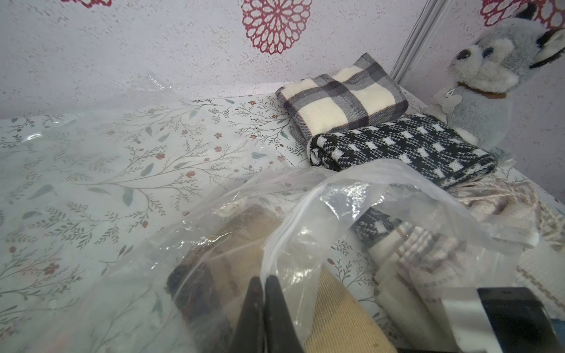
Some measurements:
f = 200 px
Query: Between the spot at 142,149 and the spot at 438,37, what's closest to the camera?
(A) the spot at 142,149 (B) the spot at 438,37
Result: (A) the spot at 142,149
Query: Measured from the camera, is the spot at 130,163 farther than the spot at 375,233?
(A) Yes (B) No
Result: (A) Yes
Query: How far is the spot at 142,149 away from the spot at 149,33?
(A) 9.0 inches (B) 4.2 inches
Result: (A) 9.0 inches
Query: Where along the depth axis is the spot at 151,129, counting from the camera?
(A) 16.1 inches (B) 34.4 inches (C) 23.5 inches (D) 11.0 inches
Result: (A) 16.1 inches
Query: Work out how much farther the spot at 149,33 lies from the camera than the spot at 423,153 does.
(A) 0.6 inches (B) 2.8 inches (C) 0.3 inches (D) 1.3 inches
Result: (B) 2.8 inches
